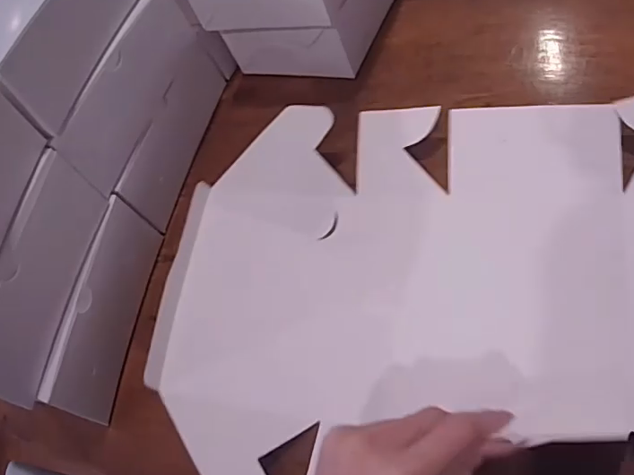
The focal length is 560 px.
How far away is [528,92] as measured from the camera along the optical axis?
1.289 ft

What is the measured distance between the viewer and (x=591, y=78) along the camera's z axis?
37.5 centimetres

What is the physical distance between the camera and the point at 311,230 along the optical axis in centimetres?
40.4

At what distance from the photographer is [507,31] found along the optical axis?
1.424 ft

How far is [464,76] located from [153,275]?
0.302m

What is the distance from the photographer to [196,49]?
468mm

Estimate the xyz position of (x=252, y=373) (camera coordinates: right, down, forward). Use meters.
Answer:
(-0.046, 0.090, 0.367)

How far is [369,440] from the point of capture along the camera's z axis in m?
0.237

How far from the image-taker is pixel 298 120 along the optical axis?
41.2cm

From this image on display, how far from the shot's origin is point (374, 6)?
0.465 metres

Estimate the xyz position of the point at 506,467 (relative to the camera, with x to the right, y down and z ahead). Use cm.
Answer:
(11.0, 14.3, 30.6)

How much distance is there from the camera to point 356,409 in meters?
0.335

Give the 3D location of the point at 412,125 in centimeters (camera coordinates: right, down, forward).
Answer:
(6.8, -8.2, 39.8)
